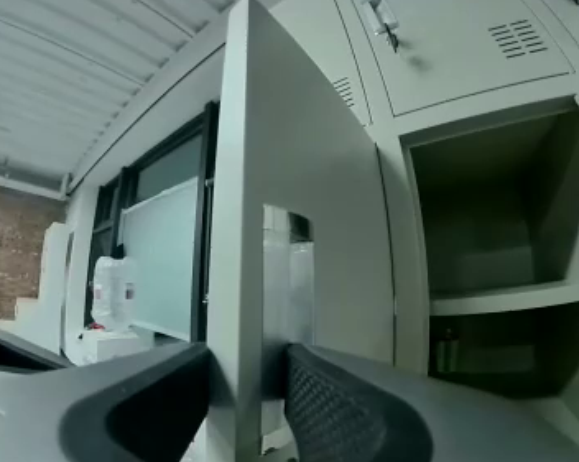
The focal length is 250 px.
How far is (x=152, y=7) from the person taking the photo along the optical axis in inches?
44.39

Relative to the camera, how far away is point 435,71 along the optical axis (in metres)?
0.287

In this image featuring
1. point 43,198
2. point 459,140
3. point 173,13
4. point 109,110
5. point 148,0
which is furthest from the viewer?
point 43,198

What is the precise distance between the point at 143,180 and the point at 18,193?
105.12 inches

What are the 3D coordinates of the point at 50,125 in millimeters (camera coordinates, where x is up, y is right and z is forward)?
(1273, -2786, 1988)

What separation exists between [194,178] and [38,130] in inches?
96.09

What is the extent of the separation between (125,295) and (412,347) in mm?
1553

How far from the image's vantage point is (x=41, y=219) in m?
2.910

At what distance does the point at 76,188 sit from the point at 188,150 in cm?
271.6

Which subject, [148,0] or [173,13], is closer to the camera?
[148,0]

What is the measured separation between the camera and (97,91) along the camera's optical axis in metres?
1.730

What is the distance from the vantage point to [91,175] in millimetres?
2890

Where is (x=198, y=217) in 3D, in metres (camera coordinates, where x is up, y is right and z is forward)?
(0.086, -0.596, 1.554)

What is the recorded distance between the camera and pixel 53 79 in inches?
55.92

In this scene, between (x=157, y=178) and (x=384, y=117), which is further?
(x=157, y=178)

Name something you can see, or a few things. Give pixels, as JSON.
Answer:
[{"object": "locker door", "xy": [244, 217]}]

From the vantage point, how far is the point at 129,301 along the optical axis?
130.8cm

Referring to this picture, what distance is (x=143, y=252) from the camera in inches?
86.86
